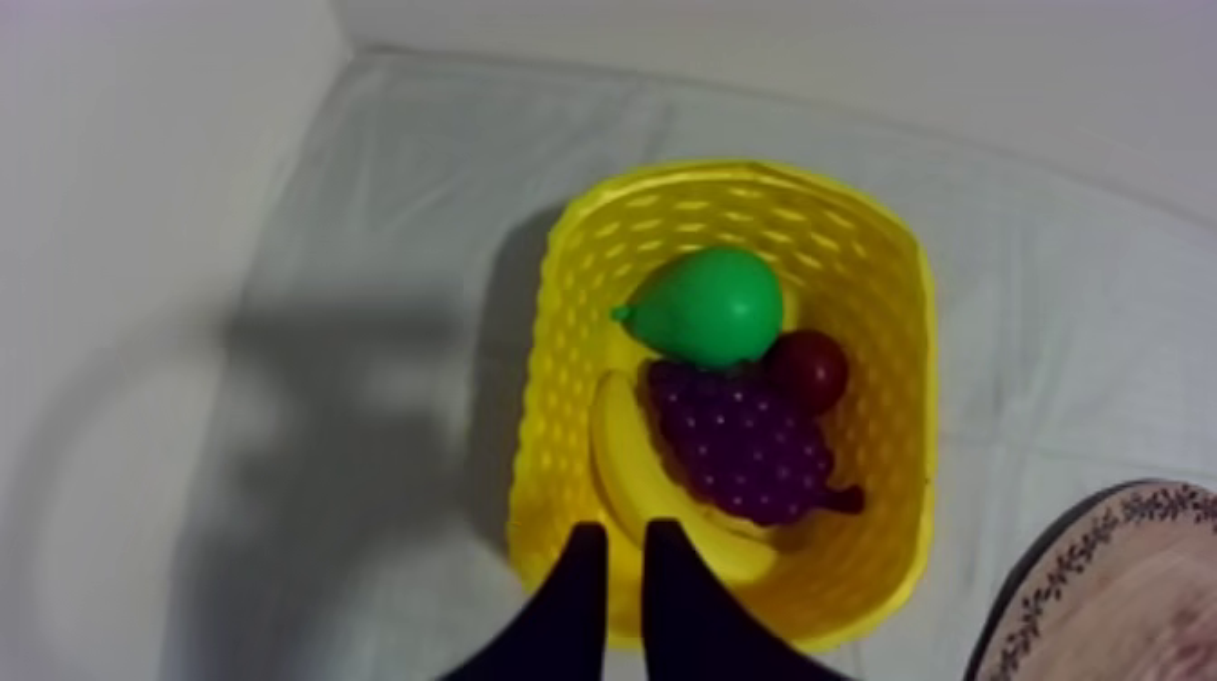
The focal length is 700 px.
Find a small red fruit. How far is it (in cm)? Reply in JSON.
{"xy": [814, 368], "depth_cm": 37.3}
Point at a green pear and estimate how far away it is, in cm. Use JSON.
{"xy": [710, 305], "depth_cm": 37.7}
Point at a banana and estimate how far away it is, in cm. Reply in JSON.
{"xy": [631, 462], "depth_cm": 38.0}
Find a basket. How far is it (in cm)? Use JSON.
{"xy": [542, 363], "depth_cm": 32.5}
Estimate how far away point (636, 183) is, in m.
0.346
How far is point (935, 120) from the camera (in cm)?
45.5
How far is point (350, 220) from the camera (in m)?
0.466
